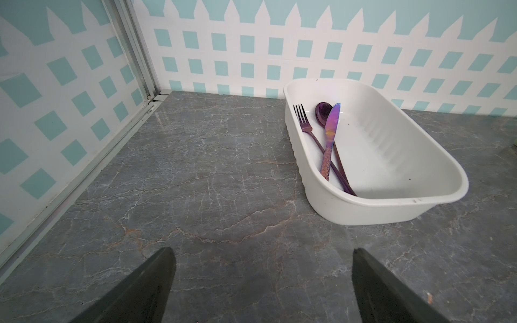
The lateral offset of the iridescent knife at (332,119) from the gripper fingertips is 129 millimeters right.
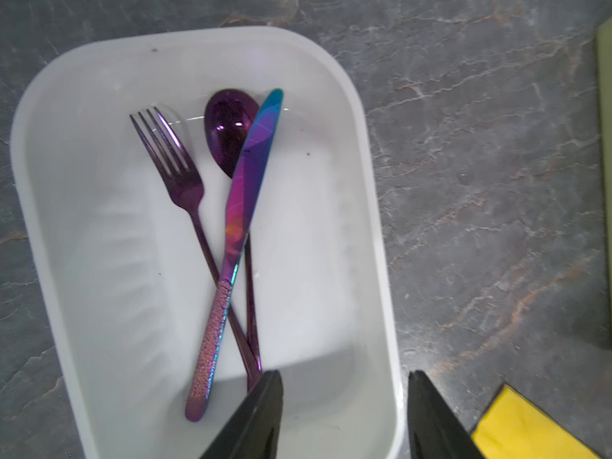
The lateral offset of the iridescent knife at (249,173) from the gripper fingertips is 59 millimeters left.
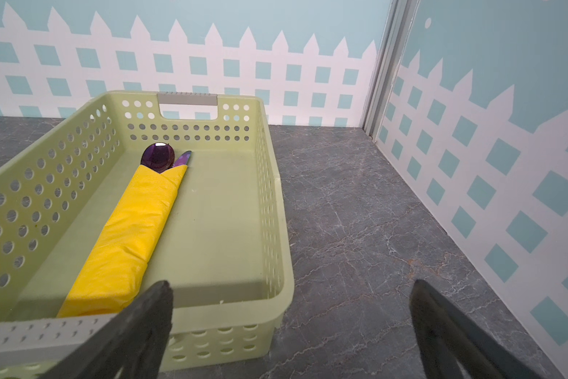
The lateral offset of the basket at (27,221) from the gripper fingertips is 213 millimeters left.
